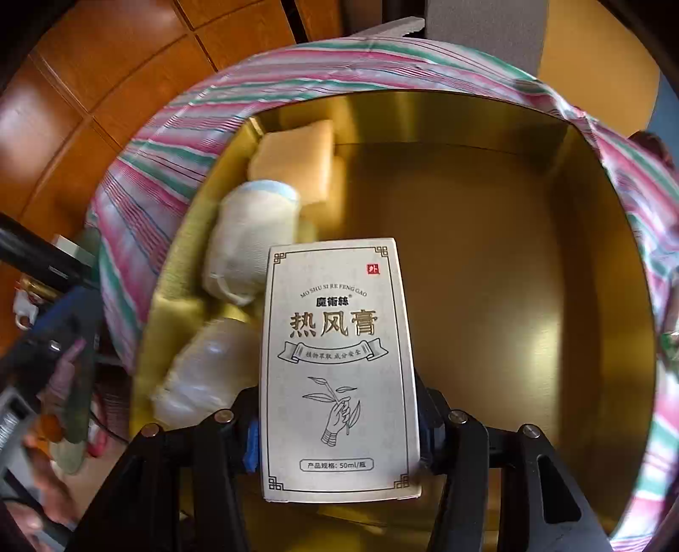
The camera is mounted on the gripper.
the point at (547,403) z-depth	4 inches
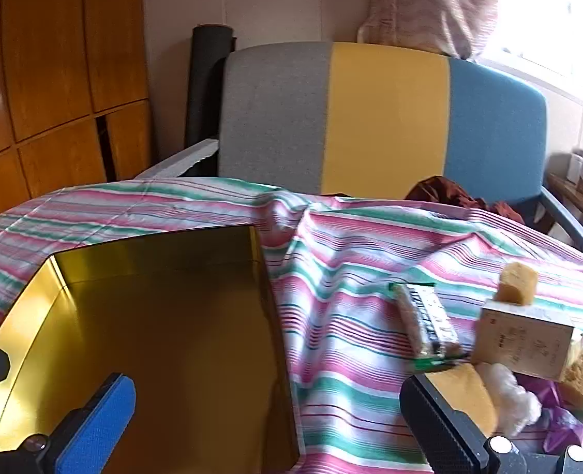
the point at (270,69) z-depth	39 inches
